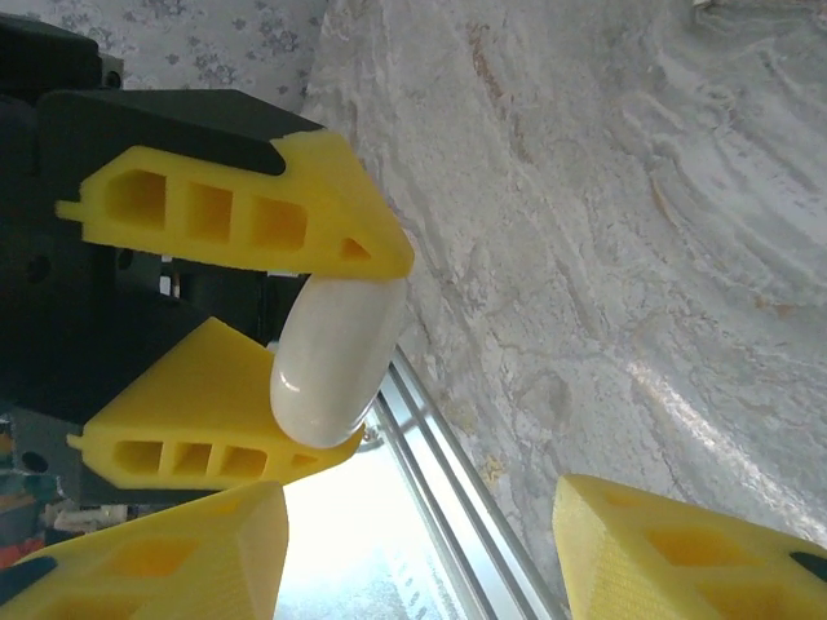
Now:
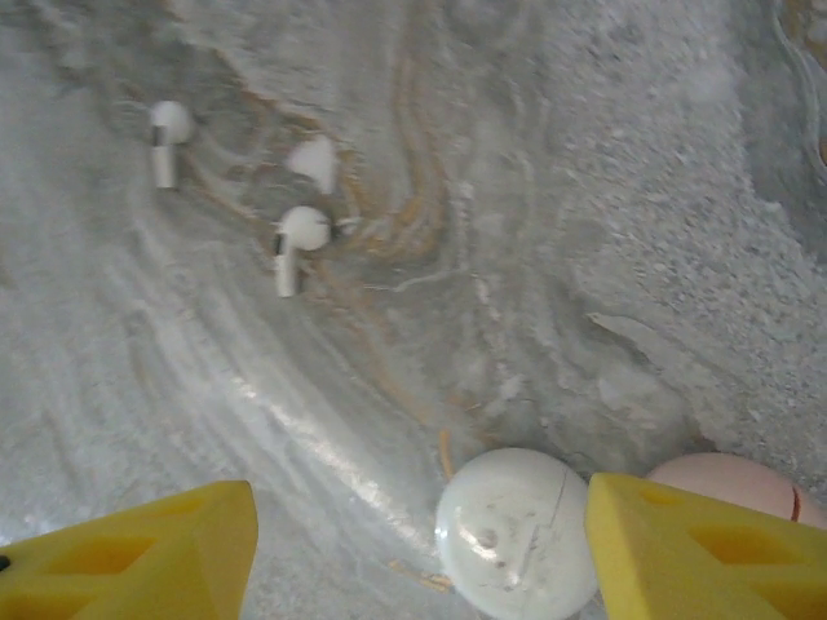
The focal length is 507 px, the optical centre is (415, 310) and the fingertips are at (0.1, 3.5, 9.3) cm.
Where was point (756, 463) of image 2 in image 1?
out of view
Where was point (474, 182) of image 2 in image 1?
out of view
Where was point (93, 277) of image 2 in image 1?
[611, 127]
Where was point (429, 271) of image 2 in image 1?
out of view
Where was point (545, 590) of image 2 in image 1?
out of view
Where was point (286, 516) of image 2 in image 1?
out of view
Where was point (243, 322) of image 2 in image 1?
[803, 115]
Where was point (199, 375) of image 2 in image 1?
[737, 190]
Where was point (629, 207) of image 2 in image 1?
out of view
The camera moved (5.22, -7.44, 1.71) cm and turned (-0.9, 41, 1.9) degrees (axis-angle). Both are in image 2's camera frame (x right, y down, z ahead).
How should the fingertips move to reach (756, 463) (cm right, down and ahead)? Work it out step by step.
Match in image 1: out of view, so can't triangulate
Estimated depth ≈ 13.2 cm
Right of the camera = (x - centre x) × depth / focal length = (756 - 415) × 13.2 / 507 = 8.9 cm
Down from the camera = (y - centre y) × depth / focal length = (463 - 310) × 13.2 / 507 = 4.0 cm
From the fingertips = (right, down, depth) - fingertips = (8.9, 4.0, 13.2) - (0.1, 3.5, 9.3) = (8.8, 0.5, 3.9) cm
Is that point where the fingertips would close? no
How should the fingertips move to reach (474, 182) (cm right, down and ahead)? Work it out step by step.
Match in image 1: out of view, so can't triangulate
Estimated depth ≈ 16.5 cm
Right of the camera = (x - centre x) × depth / focal length = (474 - 415) × 16.5 / 507 = 1.9 cm
Down from the camera = (y - centre y) × depth / focal length = (182 - 310) × 16.5 / 507 = -4.2 cm
From the fingertips = (right, down, depth) - fingertips = (1.9, -4.2, 16.5) - (0.1, 3.5, 9.3) = (1.8, -7.7, 7.2) cm
Is that point where the fingertips would close? no
